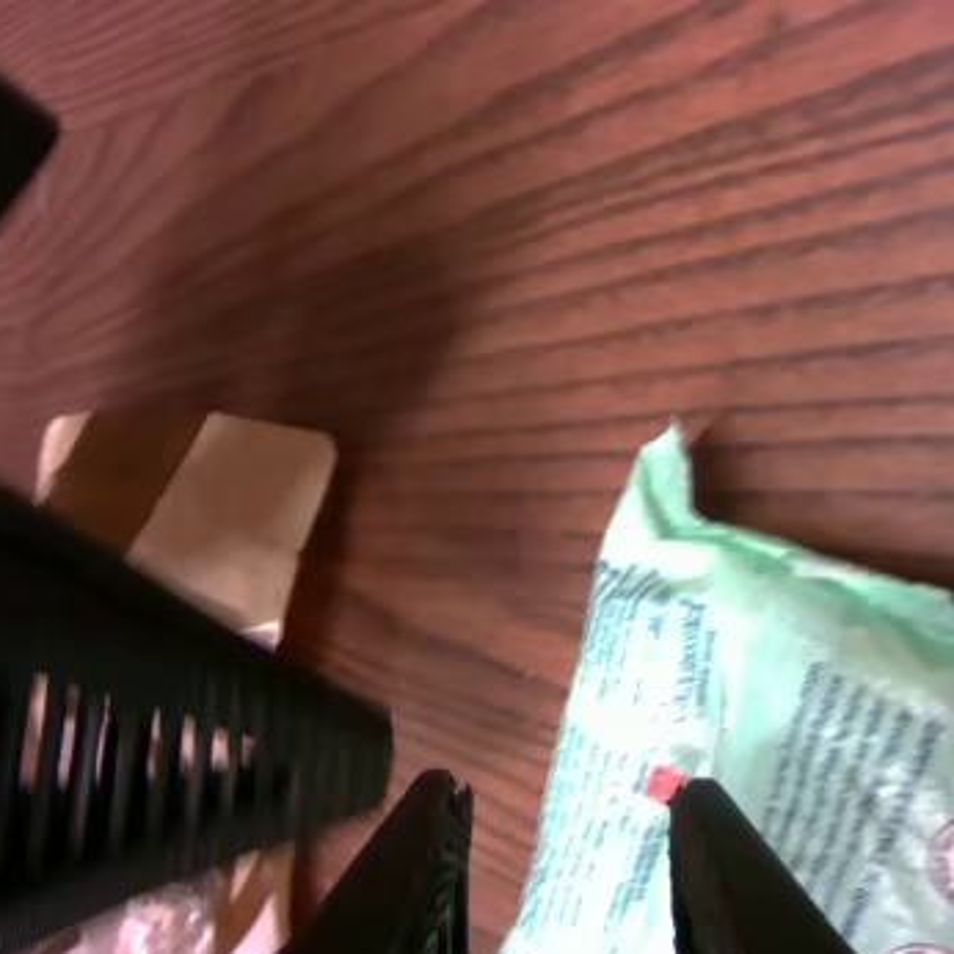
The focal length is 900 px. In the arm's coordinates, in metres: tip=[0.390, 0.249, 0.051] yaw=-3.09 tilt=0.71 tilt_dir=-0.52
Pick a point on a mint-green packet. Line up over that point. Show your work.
Mint-green packet: pixel (930, 754)
Spot straight below the gripper: (741, 735)
Gap right in the picture ≈ 0.024 m
Gap up in the picture ≈ 0.003 m
Picture right, in the arm's axes = (cos(yaw), sin(yaw)) = (cos(-3.09), sin(-3.09)) = (-0.999, -0.052)
Picture up, in the arm's axes = (-sin(yaw), cos(yaw)) = (0.052, -0.999)
Move = gap right × picture right + gap up × picture up = 0.024 × (-0.999, -0.052) + 0.003 × (0.052, -0.999) = (-0.024, -0.004) m
Goal = tip + move = (0.390, 0.249) + (-0.024, -0.004) = (0.366, 0.245) m
Distance to move = √((-0.024)² + (-0.004)²) = 0.024 m
Lined up before the move (within 0.02 m)? 0.024 ≥ 0.02, so no
